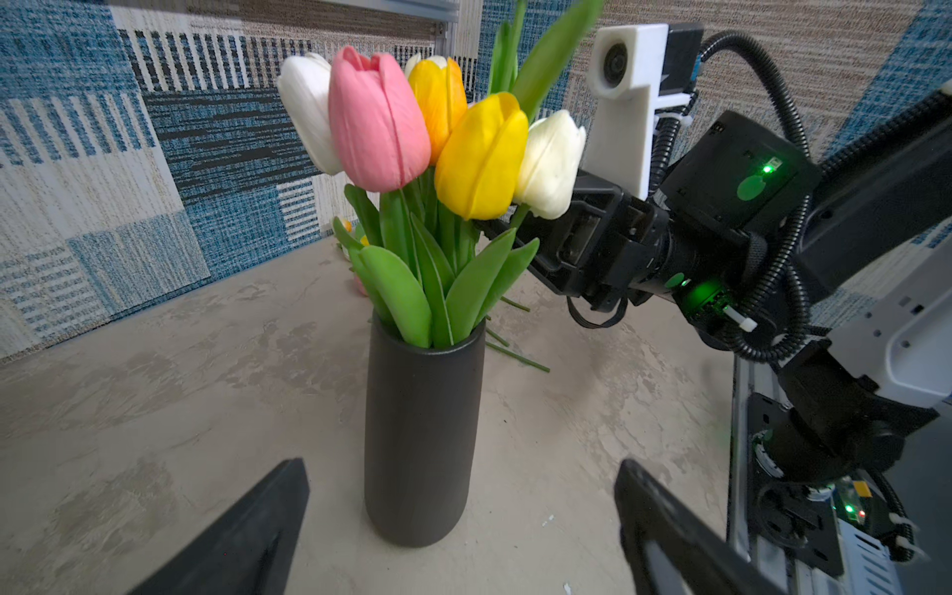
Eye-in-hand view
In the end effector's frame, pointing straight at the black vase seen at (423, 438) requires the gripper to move down.
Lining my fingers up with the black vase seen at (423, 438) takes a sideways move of 1.9 centimeters to the left.
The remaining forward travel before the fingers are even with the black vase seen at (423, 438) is 8.7 centimeters.
